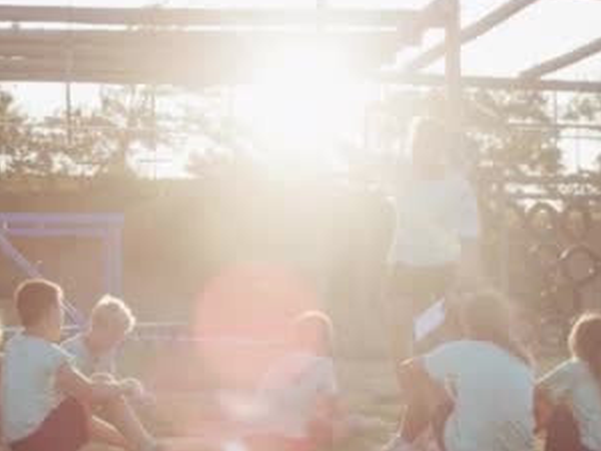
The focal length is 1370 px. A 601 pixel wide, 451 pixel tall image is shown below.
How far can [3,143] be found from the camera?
97.5ft

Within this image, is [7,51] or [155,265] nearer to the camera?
[7,51]

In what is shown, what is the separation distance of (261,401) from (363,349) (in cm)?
1107

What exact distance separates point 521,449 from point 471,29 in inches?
344

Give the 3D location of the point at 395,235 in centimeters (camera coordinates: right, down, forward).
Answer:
(54, 6, 776)

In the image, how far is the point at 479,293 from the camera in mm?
6942

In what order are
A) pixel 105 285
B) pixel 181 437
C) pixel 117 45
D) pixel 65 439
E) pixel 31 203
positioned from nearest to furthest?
pixel 65 439
pixel 181 437
pixel 117 45
pixel 105 285
pixel 31 203

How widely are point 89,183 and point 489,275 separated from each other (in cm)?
1224

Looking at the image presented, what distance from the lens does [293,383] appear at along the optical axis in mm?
7480

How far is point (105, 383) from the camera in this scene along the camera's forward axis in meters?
6.52

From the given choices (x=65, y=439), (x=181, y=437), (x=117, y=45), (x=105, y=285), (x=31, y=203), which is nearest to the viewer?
(x=65, y=439)

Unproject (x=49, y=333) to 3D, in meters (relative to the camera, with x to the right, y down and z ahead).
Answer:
(-1.25, 0.54, 6.81)

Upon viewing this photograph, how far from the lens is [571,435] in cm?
703

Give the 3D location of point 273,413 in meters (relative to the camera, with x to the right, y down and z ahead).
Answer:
(-0.15, 1.02, 7.40)

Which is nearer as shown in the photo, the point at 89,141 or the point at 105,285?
the point at 105,285

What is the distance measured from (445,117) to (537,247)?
825 cm

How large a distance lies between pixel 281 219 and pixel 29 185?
790cm

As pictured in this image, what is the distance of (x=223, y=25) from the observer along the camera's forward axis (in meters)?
13.6

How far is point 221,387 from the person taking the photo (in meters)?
12.2

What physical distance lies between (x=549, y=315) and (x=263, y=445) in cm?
1297

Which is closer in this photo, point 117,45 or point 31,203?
point 117,45

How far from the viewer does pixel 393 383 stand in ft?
43.3

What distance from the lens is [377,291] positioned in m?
18.7
